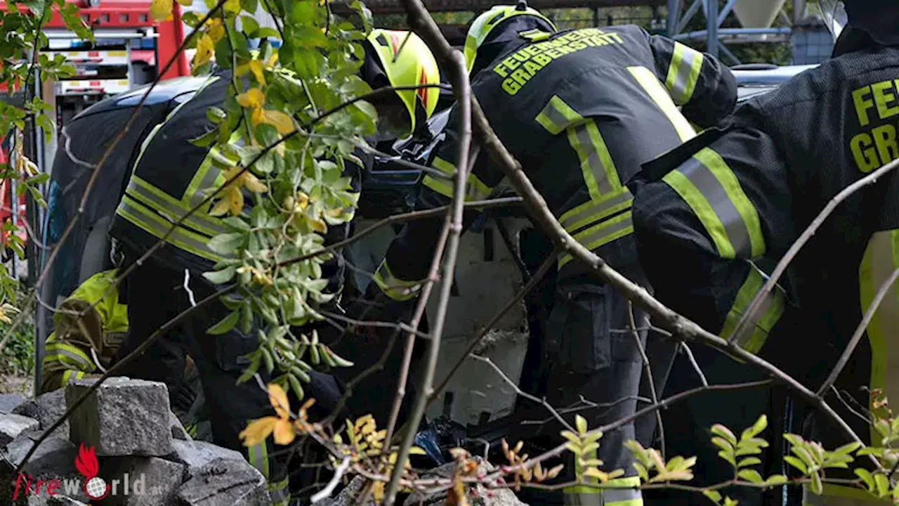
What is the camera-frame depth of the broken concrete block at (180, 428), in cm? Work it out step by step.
Opposite edges: (170, 410), (190, 440)
Real size across the view ~ 9.3 cm
Size in pixels = sqrt((190 - 170)**2 + (440 - 410)**2) = 36 px
Focal length ~ 2500 px
Distance from the camera = focal length * real size / size in pixels = 2500 * 9.3 / 36 = 645.8 cm
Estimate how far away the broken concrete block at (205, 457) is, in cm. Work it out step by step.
Opposite edges: (169, 457), (248, 463)
Real size across the view ~ 19.2 cm
Size in pixels = sqrt((248 - 169)**2 + (463 - 457)**2) = 79 px
Distance from the camera = focal length * real size / size in pixels = 2500 * 19.2 / 79 = 607.6 cm
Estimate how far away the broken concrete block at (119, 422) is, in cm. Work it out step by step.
Opposite edges: (69, 418), (172, 418)
Real size across the view ~ 24.1 cm
Size in pixels = 172 - 69 = 103 px
Distance from the camera = focal length * real size / size in pixels = 2500 * 24.1 / 103 = 585.0 cm
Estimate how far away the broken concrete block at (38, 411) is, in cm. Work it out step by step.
Opposite edges: (13, 410), (65, 410)
Real size across the view ~ 15.1 cm
Size in pixels = 65 - 13 = 52 px
Distance from the camera = focal length * real size / size in pixels = 2500 * 15.1 / 52 = 726.0 cm
